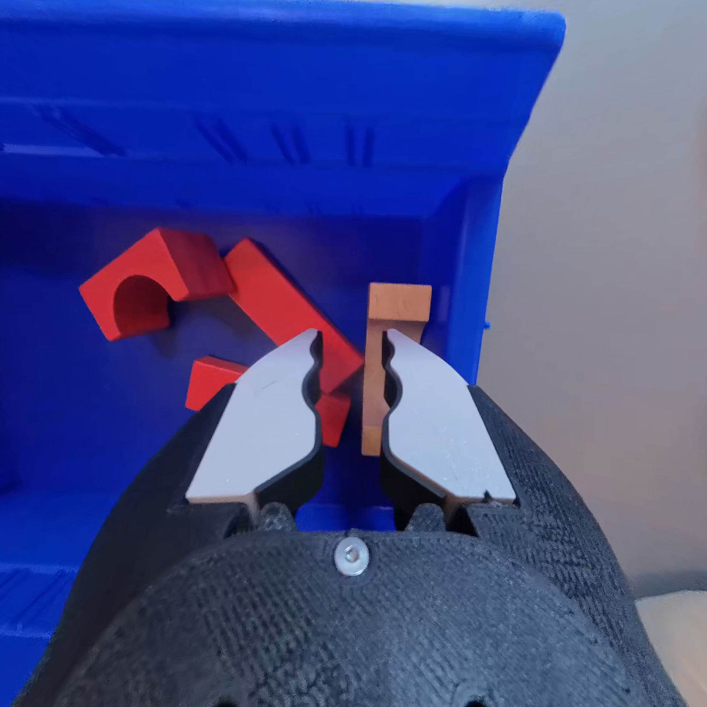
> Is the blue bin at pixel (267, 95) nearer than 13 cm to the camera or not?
yep
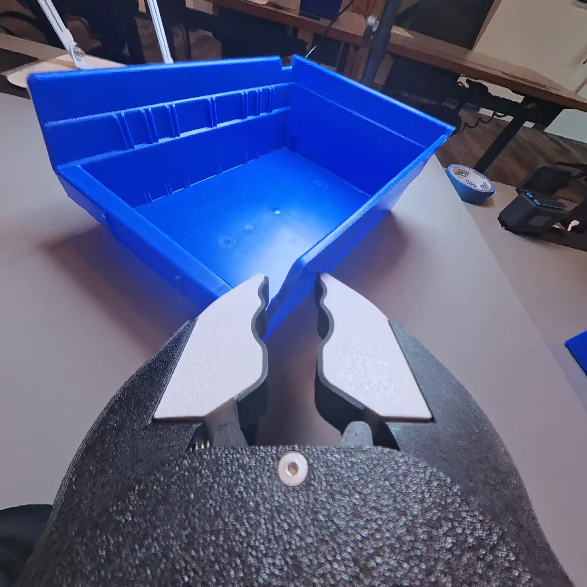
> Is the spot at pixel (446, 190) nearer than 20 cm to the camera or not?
nope
